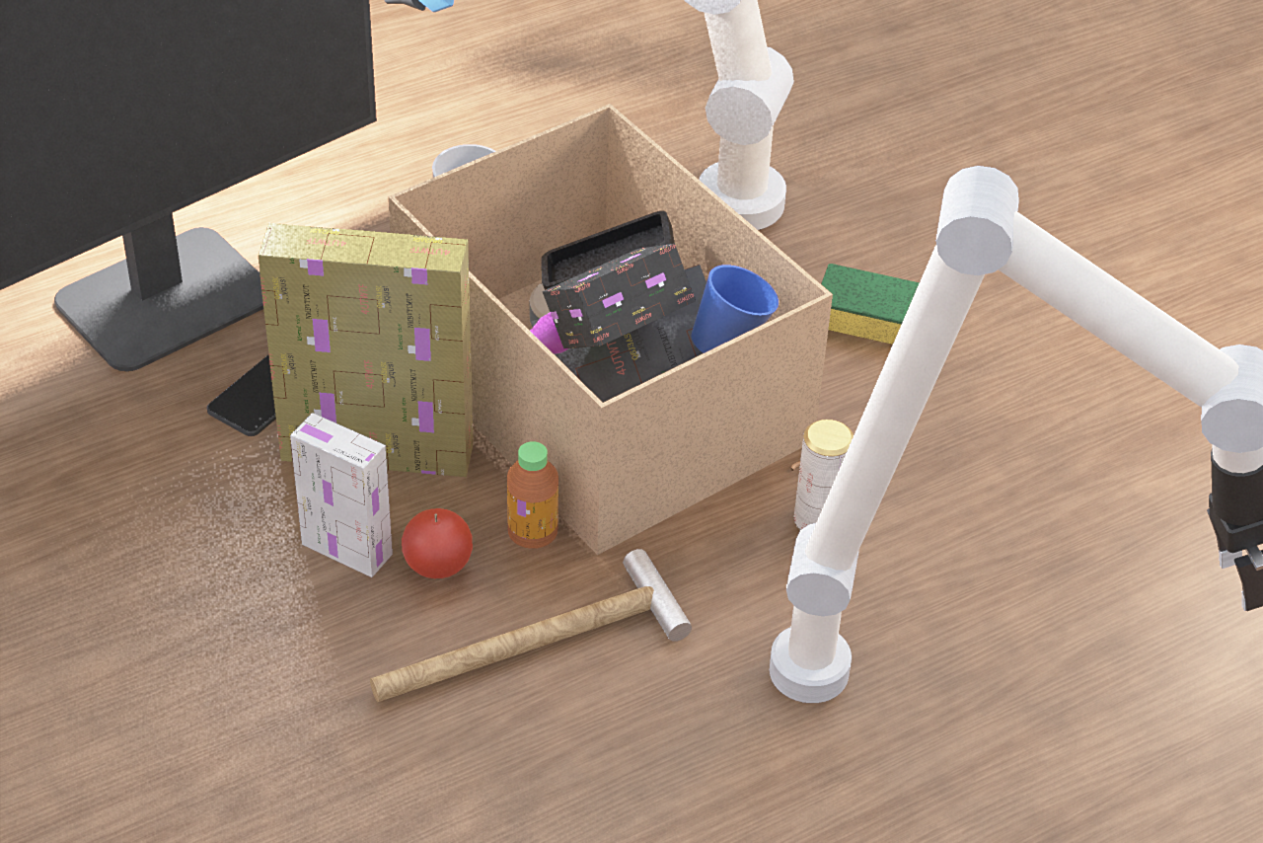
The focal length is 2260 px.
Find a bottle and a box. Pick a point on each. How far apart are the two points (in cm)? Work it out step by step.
Bottle: at (532, 498), depth ≈ 235.6 cm
Box: at (372, 340), depth ≈ 234.9 cm
Offset in the image plane ≈ 23.3 cm
Depth offset = 235.6 - 234.9 = 0.7 cm
Total distance = √(offset in the image plane² + depth offset²) = √(23.3² + 0.7²) = 23.3 cm
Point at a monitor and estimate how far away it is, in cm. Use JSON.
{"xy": [160, 145], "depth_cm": 252.1}
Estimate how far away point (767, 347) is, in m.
2.369
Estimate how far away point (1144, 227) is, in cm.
282.3
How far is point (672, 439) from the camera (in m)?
2.364
